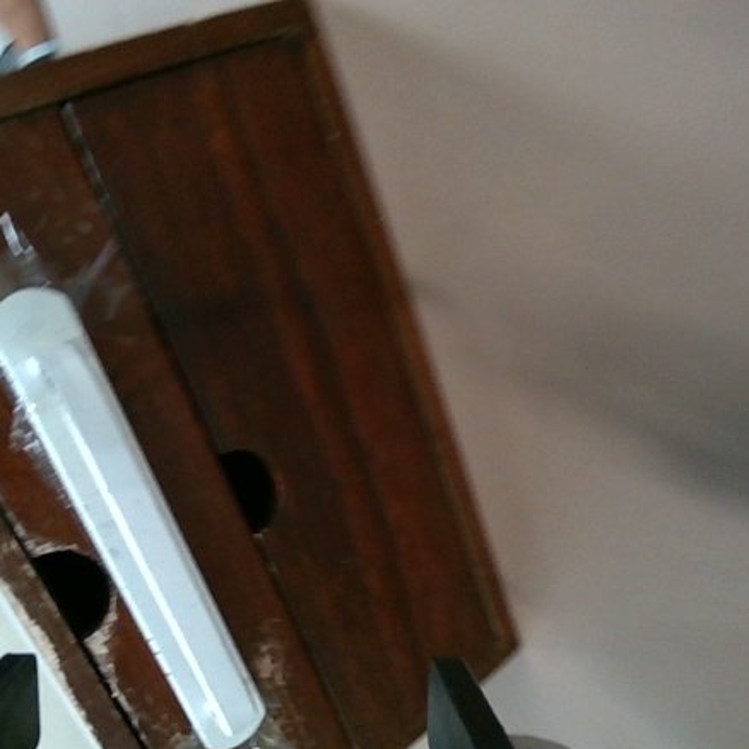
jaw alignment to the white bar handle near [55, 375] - Left 6.7 centimeters, then up 5.5 centimeters
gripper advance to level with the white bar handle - 8.4 centimeters
